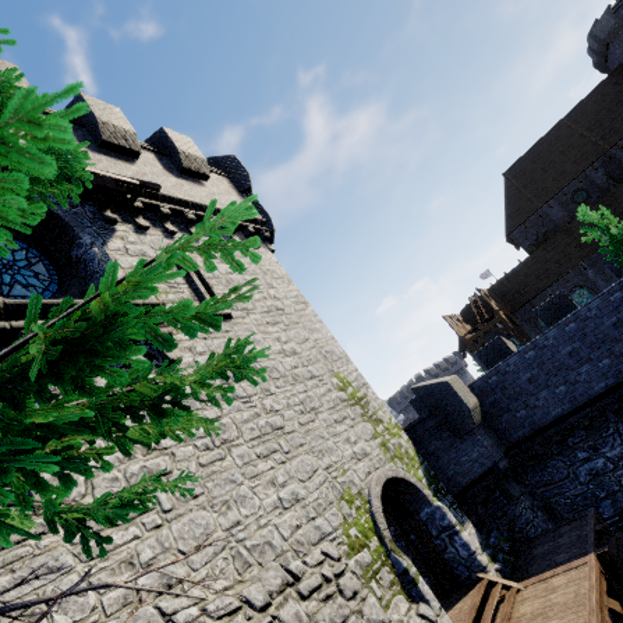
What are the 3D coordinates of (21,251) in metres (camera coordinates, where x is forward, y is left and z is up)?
(9.74, 6.49, 1.31)

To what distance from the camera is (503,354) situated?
20.4 metres

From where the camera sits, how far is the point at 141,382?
2109 millimetres

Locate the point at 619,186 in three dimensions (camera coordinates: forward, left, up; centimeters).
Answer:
(3738, -2369, 946)

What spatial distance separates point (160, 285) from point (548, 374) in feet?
42.8

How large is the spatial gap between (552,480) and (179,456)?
1416 cm

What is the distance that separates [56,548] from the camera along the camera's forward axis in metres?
5.41

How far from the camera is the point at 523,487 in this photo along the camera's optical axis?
53.4 ft

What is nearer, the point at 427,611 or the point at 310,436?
the point at 427,611

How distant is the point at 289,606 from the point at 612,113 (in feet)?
151

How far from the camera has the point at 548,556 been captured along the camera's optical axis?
1202 cm

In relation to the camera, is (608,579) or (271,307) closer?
(608,579)

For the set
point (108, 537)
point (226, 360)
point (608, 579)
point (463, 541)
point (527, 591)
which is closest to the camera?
point (226, 360)

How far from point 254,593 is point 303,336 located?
8.57 metres

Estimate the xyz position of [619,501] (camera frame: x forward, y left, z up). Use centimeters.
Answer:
(1501, -1024, -639)

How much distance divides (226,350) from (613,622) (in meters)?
14.6

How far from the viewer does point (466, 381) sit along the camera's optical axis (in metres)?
77.7

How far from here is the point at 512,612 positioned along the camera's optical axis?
34.0 feet

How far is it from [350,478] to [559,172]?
3974 centimetres

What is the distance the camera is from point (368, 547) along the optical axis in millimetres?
9569

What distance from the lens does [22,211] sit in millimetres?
2620

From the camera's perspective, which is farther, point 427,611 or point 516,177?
point 516,177

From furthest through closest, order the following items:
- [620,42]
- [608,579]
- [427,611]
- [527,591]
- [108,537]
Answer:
[620,42]
[527,591]
[608,579]
[427,611]
[108,537]
